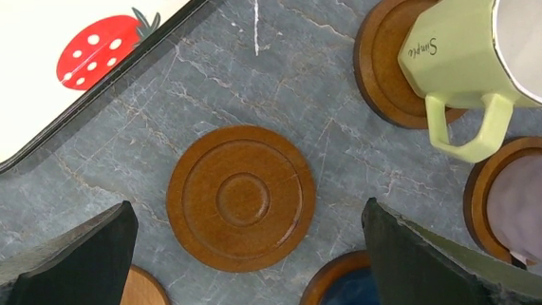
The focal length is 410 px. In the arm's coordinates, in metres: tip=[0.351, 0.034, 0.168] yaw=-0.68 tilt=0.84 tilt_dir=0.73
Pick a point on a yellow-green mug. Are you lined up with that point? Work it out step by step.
Yellow-green mug: at (516, 44)
Going straight down, the gripper lands at: (213, 174)
Gap right in the picture ≈ 0.199 m
Gap up in the picture ≈ 0.090 m
Picture right, in the arm's axes = (cos(yaw), sin(yaw)) = (cos(-0.68), sin(-0.68)) = (0.778, -0.629)
Picture up, in the arm's axes = (-sin(yaw), cos(yaw)) = (0.629, 0.778)
Move = gap right × picture right + gap up × picture up = 0.199 × (0.778, -0.629) + 0.090 × (0.629, 0.778) = (0.211, -0.055) m
Target = tip + move = (0.351, 0.034) + (0.211, -0.055) = (0.562, -0.021) m
Length of the move = √(0.211² + (-0.055)²) = 0.218 m
Lined up (within 0.02 m)? 0.218 ≥ 0.02, so no
